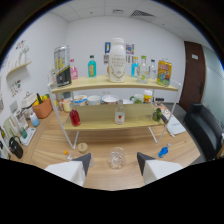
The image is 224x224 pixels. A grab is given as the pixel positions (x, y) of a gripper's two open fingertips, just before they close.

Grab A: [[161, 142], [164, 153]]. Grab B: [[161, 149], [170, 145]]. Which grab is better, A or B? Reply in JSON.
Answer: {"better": "B", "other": "slips"}

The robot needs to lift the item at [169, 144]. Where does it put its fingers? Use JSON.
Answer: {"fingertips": [[163, 145], [169, 150]]}

